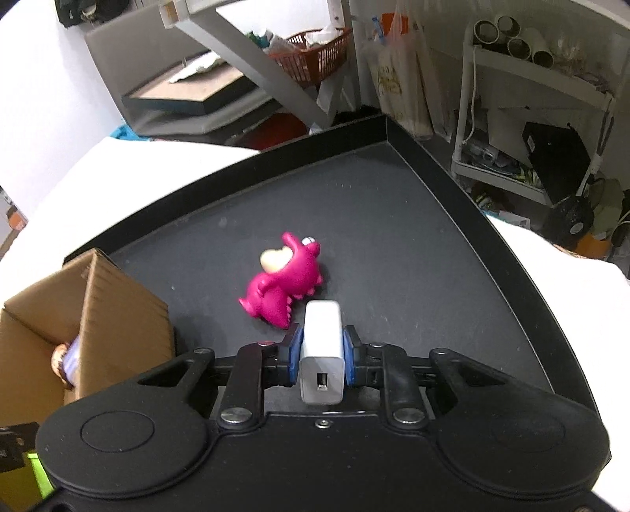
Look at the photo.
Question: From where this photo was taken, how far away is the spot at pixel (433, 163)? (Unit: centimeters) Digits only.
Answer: 21.5

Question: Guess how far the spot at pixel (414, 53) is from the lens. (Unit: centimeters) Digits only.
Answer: 39.9

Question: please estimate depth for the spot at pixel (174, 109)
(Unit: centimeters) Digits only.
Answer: 49.7

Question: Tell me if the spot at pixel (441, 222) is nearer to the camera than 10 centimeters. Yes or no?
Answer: no

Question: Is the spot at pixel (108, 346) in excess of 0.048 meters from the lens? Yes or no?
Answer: yes

